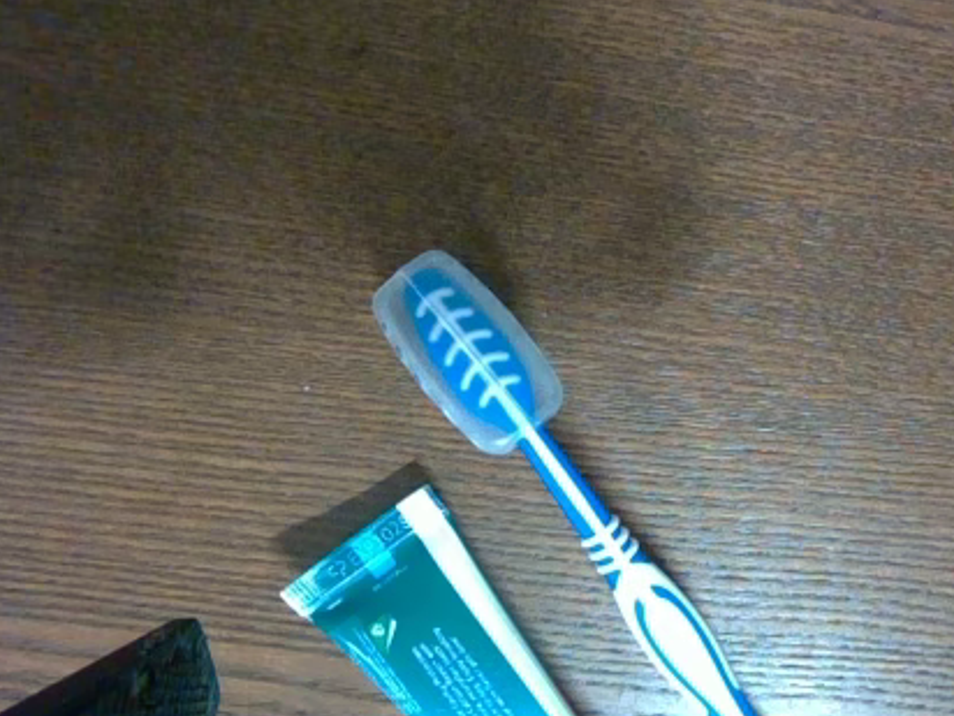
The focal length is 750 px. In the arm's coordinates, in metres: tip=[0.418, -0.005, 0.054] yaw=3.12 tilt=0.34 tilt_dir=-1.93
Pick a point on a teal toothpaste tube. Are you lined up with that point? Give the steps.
Teal toothpaste tube: pixel (399, 598)
Going straight down, the gripper lands at: (541, 524)
Offset right in the image: about -0.028 m
Offset up in the image: about -0.012 m
Image right, in the arm's axes = (cos(yaw), sin(yaw)) = (cos(3.12), sin(3.12)) = (-1.000, 0.022)
Image up, in the arm's axes = (-sin(yaw), cos(yaw)) = (-0.022, -1.000)
Move = offset right * image right + offset up * image up = -0.028 * (-1.000, 0.022) + (-0.012) * (-0.022, -1.000) = (0.028, 0.011) m
Goal = tip + move = (0.418, -0.005) + (0.028, 0.011) = (0.446, 0.006) m
Distance to move = sqrt(0.028^2 + 0.011^2) = 0.030 m
Lined up (within 0.02 m)? 0.030 >= 0.02, so no
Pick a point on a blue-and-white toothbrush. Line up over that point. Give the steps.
Blue-and-white toothbrush: pixel (475, 362)
Going straight down, the gripper lands at: (541, 524)
Offset right in the image: about -0.013 m
Offset up in the image: about 0.036 m
Image right, in the arm's axes = (cos(yaw), sin(yaw)) = (cos(3.12), sin(3.12)) = (-1.000, 0.022)
Image up, in the arm's axes = (-sin(yaw), cos(yaw)) = (-0.022, -1.000)
Move = offset right * image right + offset up * image up = -0.013 * (-1.000, 0.022) + 0.036 * (-0.022, -1.000) = (0.012, -0.036) m
Goal = tip + move = (0.418, -0.005) + (0.012, -0.036) = (0.430, -0.041) m
Distance to move = sqrt(0.012^2 + (-0.036)^2) = 0.038 m
Lined up before moving (within 0.02 m)? 0.038 >= 0.02, so no
